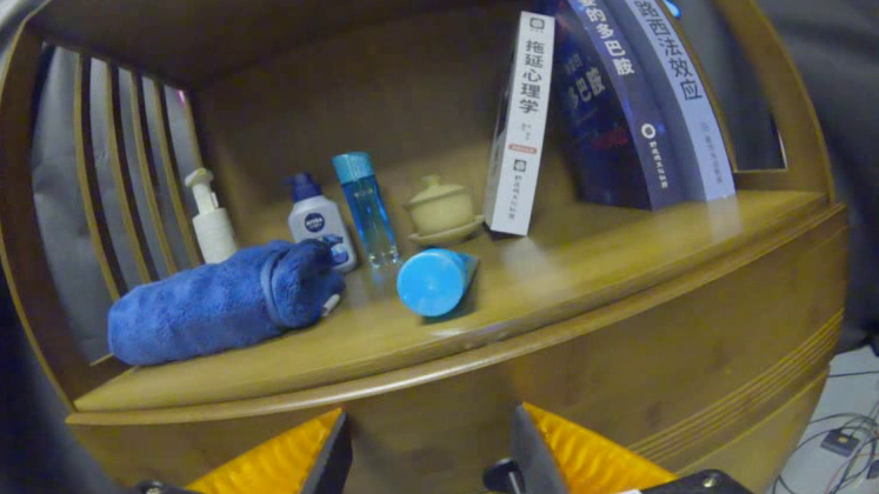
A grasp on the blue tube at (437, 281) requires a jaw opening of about 34 mm.
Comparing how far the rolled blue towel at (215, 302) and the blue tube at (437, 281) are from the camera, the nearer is the blue tube.
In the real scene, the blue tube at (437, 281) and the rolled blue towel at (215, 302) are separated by 139 mm, point to point.
